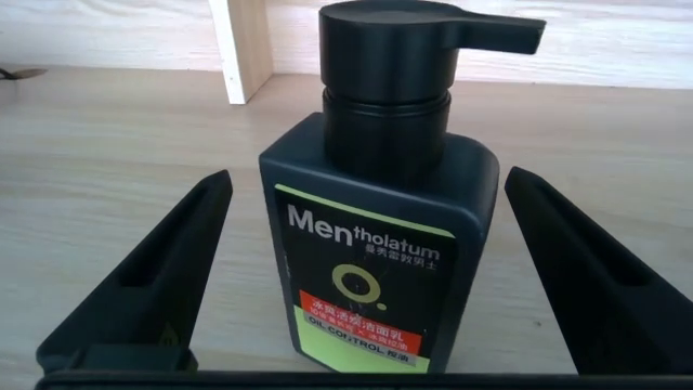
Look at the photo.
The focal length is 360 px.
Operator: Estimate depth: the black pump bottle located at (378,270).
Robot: ~3.7 inches
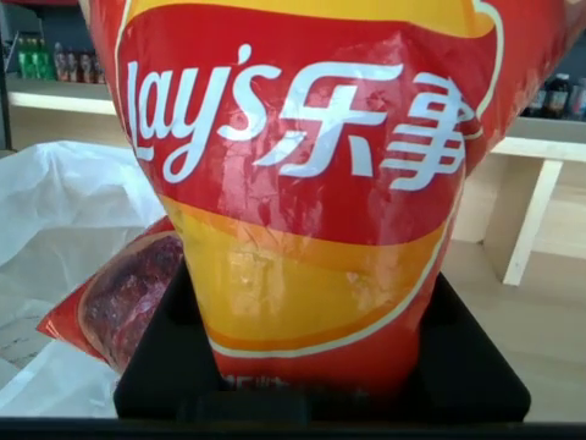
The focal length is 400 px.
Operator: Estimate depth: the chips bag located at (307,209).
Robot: ~2.3 inches
